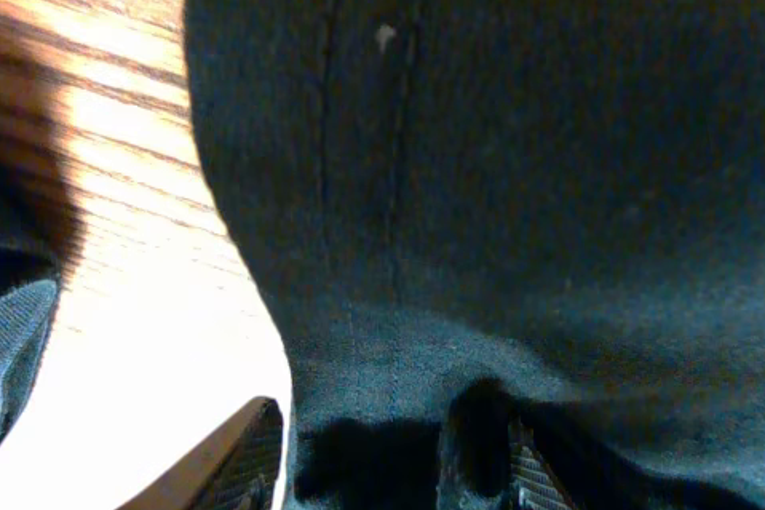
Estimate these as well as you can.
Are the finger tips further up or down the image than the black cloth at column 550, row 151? down
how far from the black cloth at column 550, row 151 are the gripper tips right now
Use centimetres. 5.7 cm
